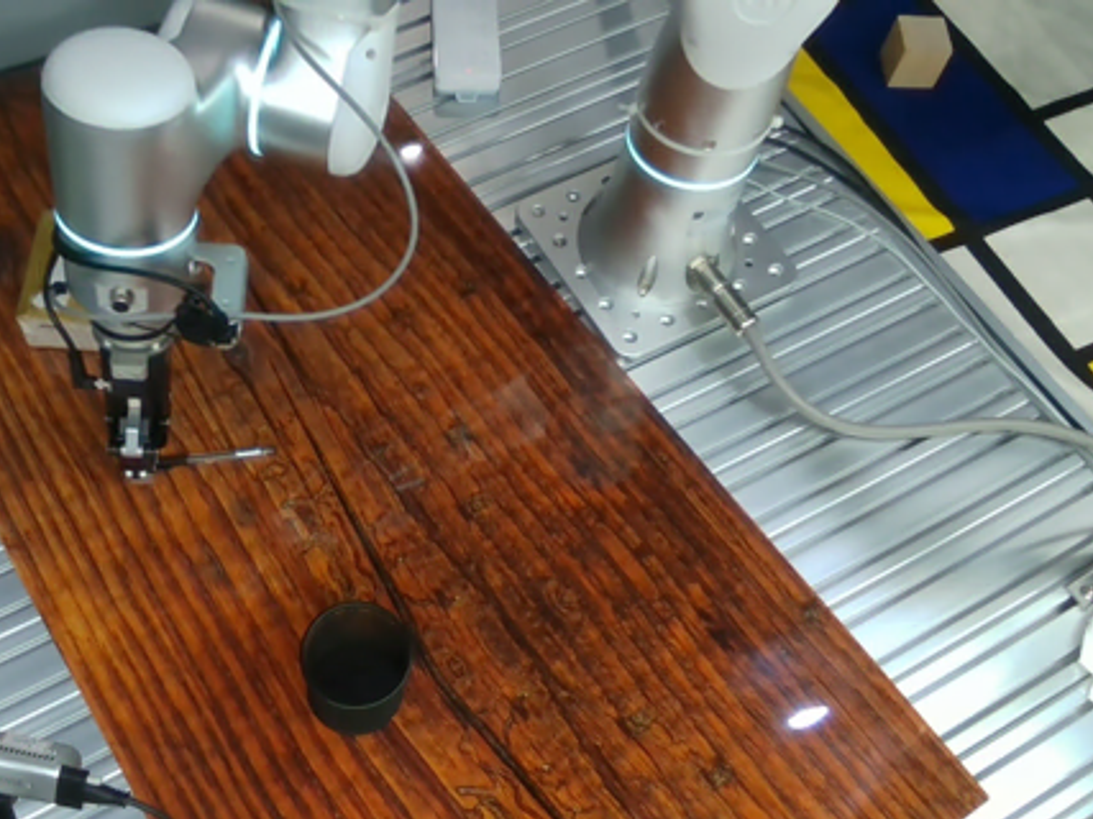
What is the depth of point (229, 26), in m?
0.820
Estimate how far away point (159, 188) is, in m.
0.785
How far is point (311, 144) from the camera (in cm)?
84.4
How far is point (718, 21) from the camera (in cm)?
91.2
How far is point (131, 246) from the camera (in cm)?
81.6
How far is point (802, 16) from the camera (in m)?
0.898
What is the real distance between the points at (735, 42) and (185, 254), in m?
0.462
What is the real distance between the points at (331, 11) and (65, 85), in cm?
19.1
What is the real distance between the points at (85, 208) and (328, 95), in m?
0.185
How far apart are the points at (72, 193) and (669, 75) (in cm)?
51.6
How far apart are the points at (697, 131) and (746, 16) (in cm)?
13.0
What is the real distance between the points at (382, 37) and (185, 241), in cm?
19.9
